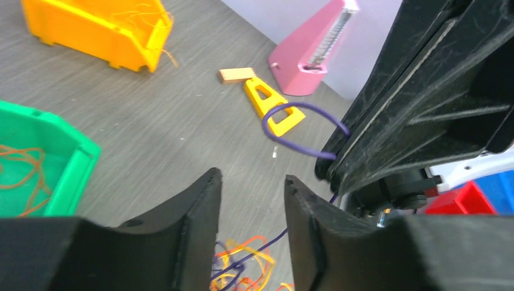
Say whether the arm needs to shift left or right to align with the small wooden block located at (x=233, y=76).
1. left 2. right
1
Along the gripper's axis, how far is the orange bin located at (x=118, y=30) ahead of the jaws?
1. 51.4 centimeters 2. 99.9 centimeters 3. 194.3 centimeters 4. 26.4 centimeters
4
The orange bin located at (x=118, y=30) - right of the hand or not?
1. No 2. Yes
1
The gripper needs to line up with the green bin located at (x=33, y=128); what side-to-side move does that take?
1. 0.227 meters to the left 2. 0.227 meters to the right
1
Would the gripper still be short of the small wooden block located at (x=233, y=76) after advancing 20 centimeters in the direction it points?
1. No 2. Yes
2
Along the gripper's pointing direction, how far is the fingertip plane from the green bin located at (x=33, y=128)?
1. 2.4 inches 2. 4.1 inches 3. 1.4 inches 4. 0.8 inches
2
